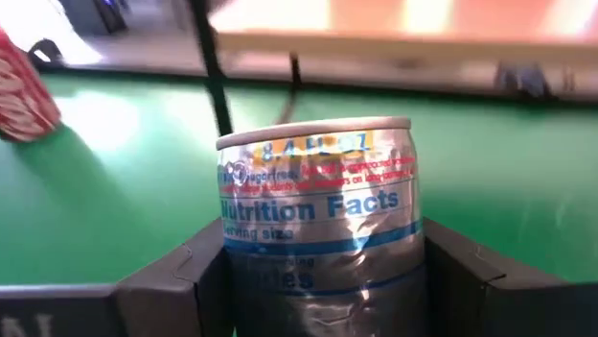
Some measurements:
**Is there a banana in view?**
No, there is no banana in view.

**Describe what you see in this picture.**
A silver can with a blue nutrition label is up close, between the dark fingers of a gripper. Behind it is a green surface, with part of a red can at the left edge. The background is blurry, with a pale orange, shelf-like surface near the top.

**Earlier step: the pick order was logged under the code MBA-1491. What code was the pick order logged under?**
MBA-1491

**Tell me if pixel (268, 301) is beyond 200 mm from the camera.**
Nope.

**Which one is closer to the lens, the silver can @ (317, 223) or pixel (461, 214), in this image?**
The silver can @ (317, 223).

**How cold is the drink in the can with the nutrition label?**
Can't tell from the photo.

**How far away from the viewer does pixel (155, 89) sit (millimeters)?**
Approximately 424 mm.

